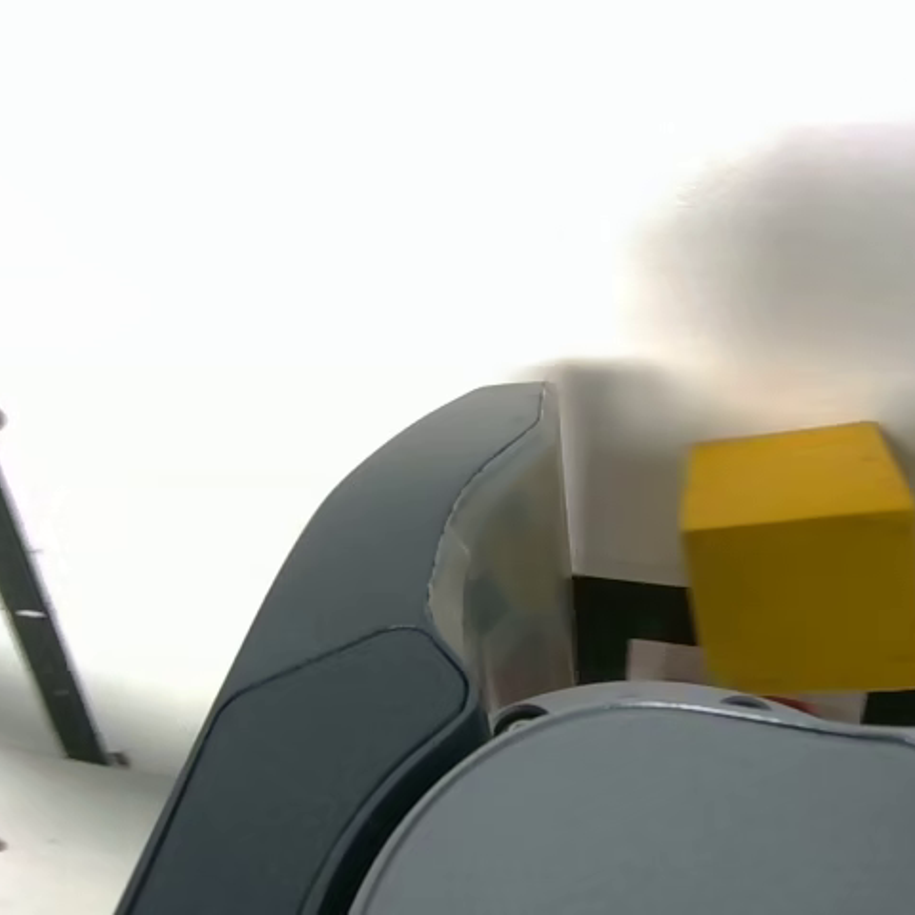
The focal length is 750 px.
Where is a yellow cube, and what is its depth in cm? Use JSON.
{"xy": [801, 559], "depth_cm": 13.5}
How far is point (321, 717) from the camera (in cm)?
6.7
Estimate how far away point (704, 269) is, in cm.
15.4
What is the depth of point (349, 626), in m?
0.076
